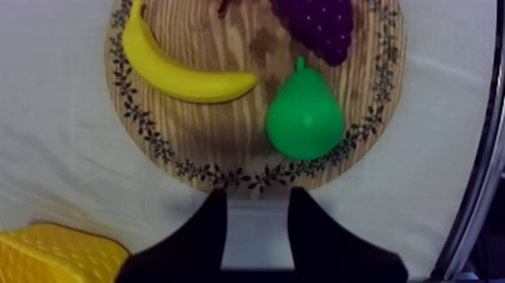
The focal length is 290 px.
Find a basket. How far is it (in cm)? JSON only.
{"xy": [52, 252], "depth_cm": 27.0}
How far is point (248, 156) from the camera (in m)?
0.314
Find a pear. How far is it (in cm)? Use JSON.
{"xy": [304, 116], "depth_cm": 24.7}
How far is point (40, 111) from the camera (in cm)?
33.5
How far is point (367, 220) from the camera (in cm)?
31.9
